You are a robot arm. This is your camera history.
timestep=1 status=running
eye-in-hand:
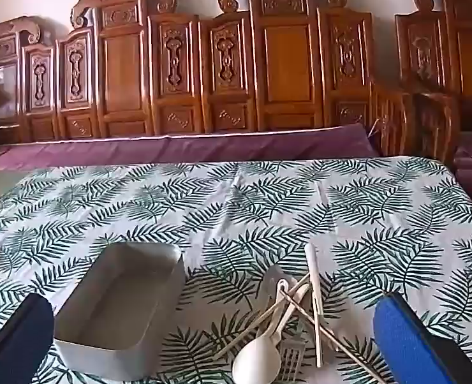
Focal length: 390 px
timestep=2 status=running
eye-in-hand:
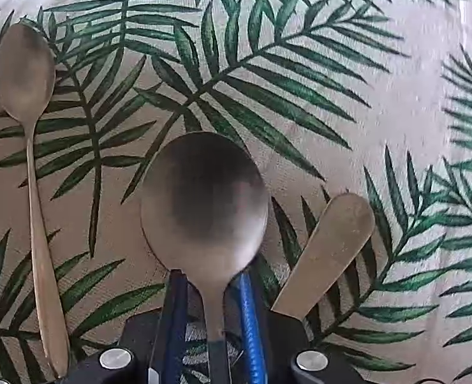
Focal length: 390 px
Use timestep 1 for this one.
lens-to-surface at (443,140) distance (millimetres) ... 971
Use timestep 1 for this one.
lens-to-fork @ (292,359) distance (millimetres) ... 415
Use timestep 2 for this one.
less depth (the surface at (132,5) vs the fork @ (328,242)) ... fork @ (328,242)
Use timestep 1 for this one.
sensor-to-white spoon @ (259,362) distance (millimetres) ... 388
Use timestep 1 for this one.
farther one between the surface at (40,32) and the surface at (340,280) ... surface at (40,32)
